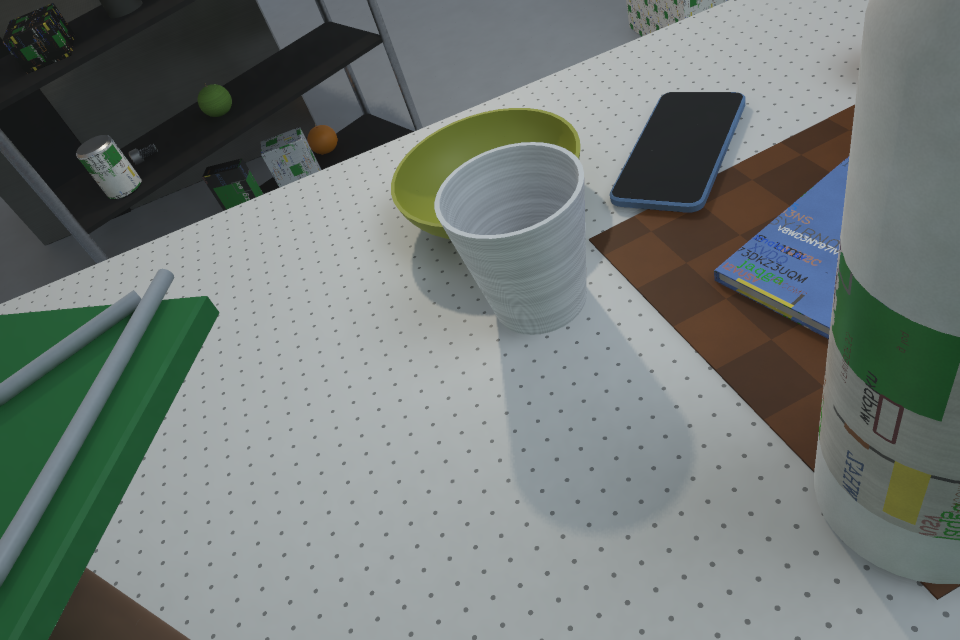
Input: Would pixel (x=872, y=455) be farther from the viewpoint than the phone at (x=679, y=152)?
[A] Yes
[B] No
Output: B
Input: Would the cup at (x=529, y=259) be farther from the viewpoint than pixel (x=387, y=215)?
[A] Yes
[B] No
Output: B
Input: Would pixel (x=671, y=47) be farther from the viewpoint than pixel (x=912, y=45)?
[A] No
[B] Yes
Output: B
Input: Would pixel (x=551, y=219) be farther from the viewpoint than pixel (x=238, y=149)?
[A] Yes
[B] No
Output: B
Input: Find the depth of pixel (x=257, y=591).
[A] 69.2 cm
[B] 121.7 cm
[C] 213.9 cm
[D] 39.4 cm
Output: D
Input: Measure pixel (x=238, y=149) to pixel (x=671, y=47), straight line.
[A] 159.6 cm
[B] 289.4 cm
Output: A
